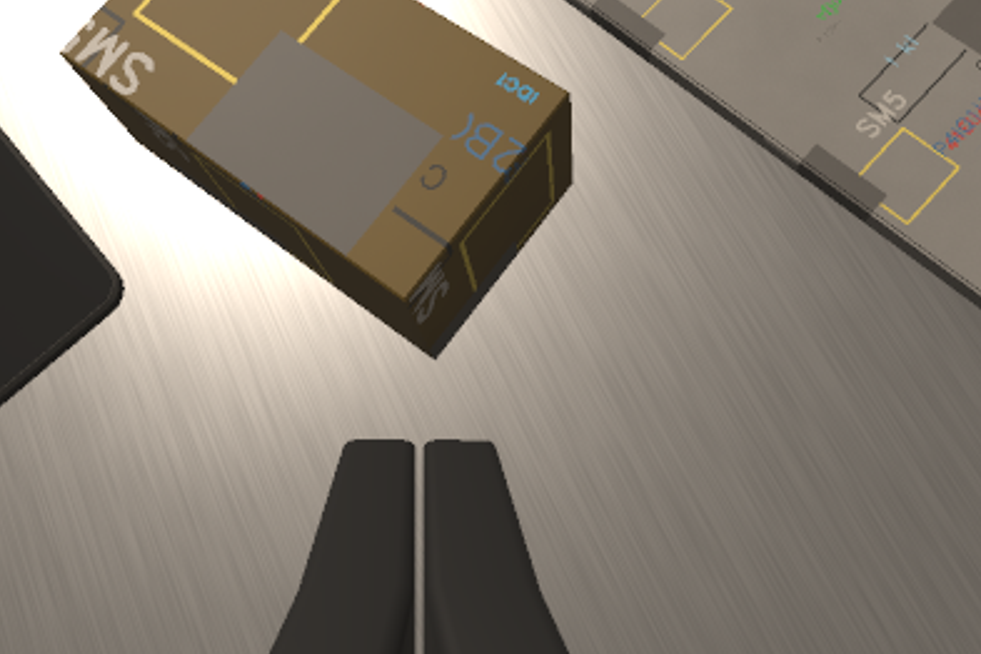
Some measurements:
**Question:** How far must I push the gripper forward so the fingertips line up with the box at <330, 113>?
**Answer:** Around 250 millimetres.

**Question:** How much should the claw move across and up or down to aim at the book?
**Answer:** 179 millimetres to the right, 1 millimetre up.

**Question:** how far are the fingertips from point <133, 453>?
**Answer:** Around 308 millimetres.

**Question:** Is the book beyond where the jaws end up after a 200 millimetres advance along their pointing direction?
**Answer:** Yes.

